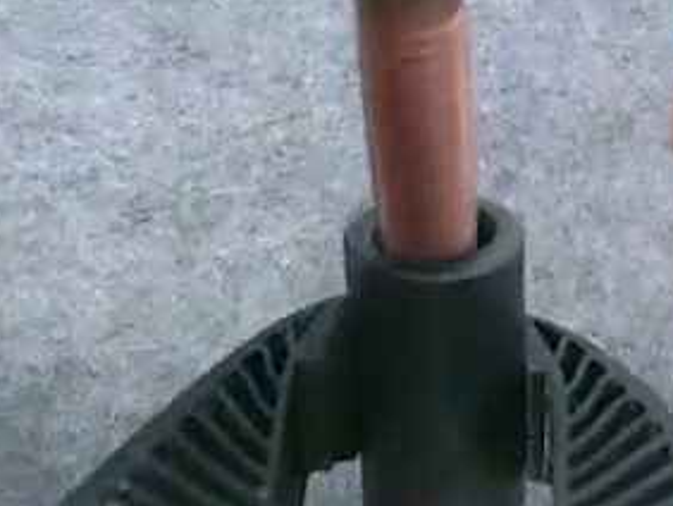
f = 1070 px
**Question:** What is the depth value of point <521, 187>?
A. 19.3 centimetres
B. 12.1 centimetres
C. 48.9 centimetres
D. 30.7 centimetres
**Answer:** D

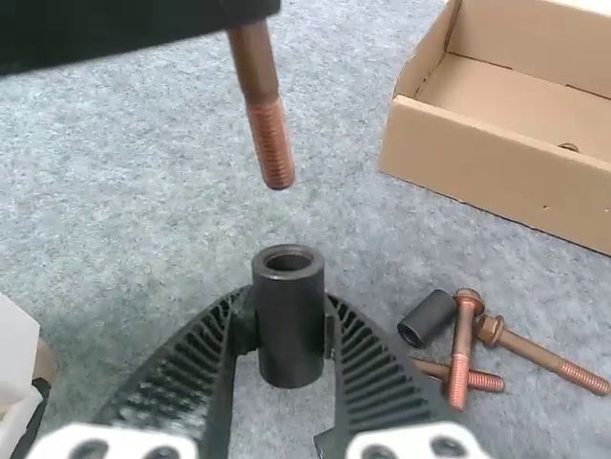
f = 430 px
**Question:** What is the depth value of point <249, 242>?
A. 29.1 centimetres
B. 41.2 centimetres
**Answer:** A

